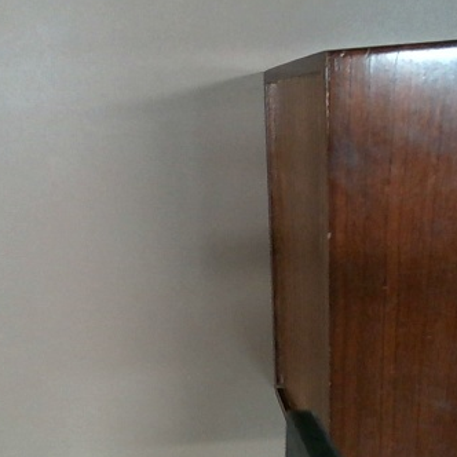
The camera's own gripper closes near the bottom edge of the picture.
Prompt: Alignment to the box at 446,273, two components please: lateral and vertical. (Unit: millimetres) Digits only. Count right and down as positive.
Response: [+196, -21]

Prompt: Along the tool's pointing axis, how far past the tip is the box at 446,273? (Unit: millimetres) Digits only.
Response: 187

